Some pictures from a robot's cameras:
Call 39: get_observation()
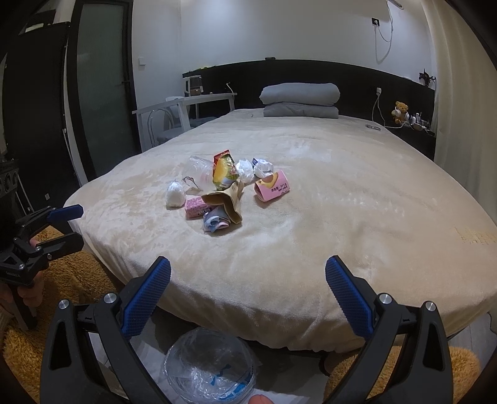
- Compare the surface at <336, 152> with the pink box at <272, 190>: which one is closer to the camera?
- the pink box at <272, 190>
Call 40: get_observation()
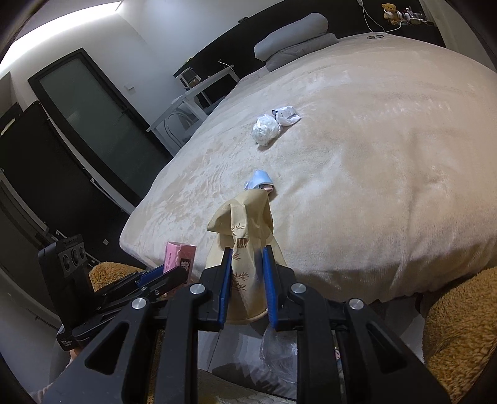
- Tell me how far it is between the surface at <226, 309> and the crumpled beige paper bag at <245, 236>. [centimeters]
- approx. 4.8 cm
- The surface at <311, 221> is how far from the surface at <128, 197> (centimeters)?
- approx. 155.7 cm
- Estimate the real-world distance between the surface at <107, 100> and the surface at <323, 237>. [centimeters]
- approx. 195.8 cm
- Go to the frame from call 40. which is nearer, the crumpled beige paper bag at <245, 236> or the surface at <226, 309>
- the surface at <226, 309>
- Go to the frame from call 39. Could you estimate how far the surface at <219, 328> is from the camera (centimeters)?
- approx. 28.8 cm
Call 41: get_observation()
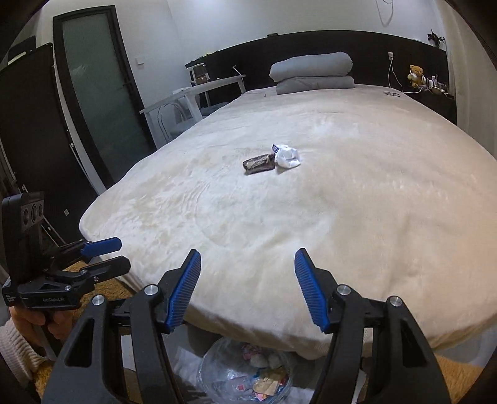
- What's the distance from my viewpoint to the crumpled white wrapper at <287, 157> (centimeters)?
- approx. 33.8 cm
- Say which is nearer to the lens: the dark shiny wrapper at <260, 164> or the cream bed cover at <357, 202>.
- the cream bed cover
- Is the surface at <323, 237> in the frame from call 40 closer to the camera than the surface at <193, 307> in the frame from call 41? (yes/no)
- yes
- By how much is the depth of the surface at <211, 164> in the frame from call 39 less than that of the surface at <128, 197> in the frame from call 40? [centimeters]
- 97.0 cm
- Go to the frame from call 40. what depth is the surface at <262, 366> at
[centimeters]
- approx. 48.9 cm
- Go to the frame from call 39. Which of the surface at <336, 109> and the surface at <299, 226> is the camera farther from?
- the surface at <336, 109>
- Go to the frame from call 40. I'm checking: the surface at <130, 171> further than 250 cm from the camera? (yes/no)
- no
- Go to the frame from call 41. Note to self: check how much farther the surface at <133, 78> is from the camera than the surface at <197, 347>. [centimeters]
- approx. 68.7 cm
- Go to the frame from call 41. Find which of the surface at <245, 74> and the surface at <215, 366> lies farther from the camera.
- the surface at <245, 74>
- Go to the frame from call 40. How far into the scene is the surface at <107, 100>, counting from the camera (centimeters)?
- approx. 120.0 cm
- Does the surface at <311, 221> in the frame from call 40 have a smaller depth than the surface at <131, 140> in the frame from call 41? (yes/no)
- yes
